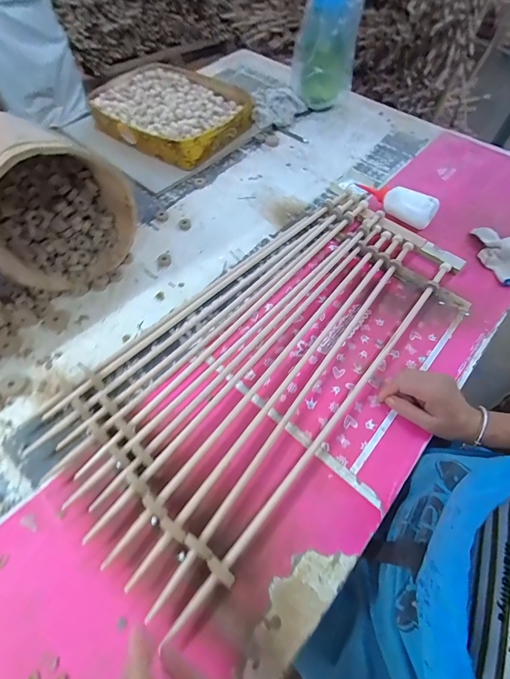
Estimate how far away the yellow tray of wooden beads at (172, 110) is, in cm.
86.1
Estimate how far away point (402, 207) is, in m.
0.67
